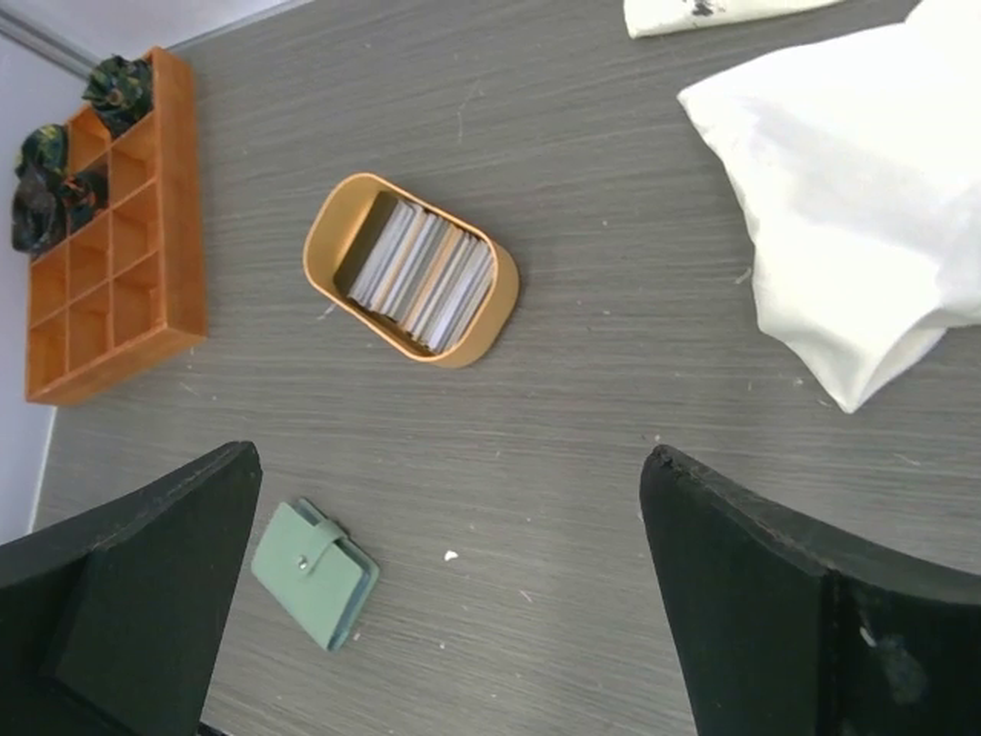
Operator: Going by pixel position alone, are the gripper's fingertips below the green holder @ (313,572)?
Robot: no
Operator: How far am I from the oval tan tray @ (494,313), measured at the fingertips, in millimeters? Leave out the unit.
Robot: 322
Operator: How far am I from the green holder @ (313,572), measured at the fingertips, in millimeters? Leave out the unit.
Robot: 408
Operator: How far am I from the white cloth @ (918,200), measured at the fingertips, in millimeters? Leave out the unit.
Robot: 274
